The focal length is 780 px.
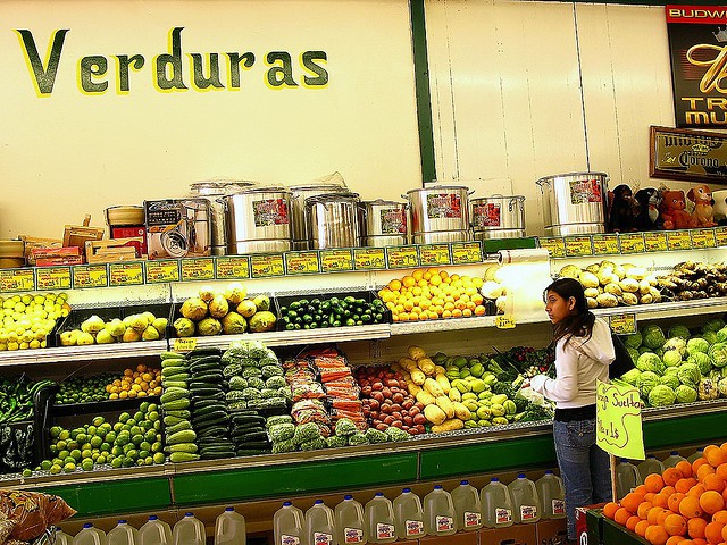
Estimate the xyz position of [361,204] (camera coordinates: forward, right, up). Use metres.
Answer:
(5.71, -0.01, 0.50)

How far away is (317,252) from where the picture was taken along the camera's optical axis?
17.6 feet

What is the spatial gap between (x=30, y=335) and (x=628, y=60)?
5.70 m

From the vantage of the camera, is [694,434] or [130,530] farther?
[694,434]

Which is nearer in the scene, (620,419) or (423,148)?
(620,419)

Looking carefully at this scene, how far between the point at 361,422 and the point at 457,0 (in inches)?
158

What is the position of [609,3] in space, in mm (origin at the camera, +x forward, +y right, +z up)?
(7281, 2306, 2519)

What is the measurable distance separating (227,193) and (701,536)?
391 cm

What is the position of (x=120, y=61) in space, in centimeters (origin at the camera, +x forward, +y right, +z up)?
(628, -196, 170)

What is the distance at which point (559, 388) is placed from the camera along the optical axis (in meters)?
4.66

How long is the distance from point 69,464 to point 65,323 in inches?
40.0

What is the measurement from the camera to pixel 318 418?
4.70 meters

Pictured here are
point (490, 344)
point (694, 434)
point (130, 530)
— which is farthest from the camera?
point (490, 344)

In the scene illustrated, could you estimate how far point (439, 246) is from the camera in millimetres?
5594

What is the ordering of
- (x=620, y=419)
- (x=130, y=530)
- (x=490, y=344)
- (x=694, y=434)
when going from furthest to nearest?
(x=490, y=344) > (x=694, y=434) > (x=130, y=530) > (x=620, y=419)

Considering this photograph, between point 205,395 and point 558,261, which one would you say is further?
point 558,261

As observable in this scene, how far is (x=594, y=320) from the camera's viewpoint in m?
4.71

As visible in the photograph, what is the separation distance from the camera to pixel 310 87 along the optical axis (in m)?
6.56

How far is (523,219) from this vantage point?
599 cm

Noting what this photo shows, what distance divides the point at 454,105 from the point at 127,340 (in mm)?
3517

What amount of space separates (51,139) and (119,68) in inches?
30.8

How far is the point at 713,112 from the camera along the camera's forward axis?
7418 mm

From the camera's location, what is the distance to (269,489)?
449 centimetres
